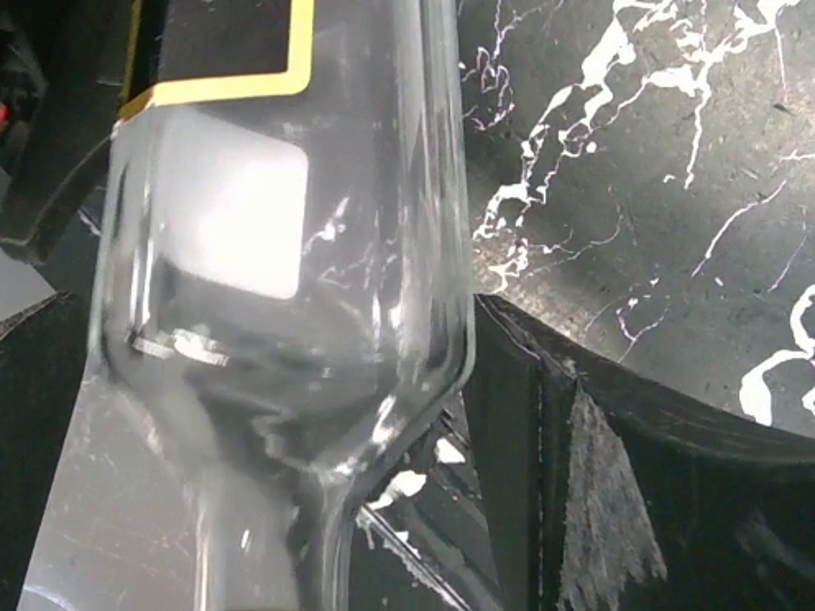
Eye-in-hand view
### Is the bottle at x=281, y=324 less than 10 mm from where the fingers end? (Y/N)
N

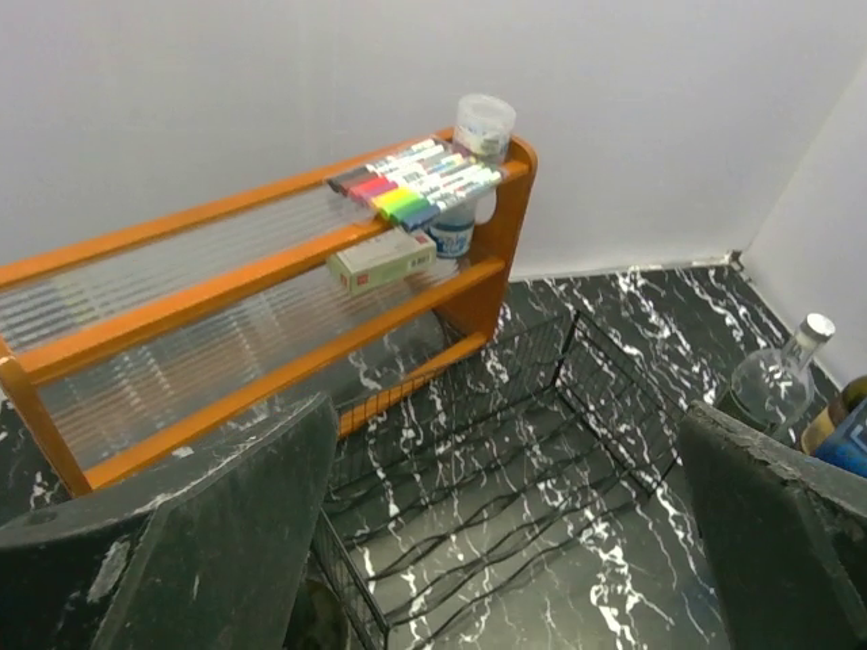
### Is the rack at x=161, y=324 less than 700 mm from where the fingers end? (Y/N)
Y

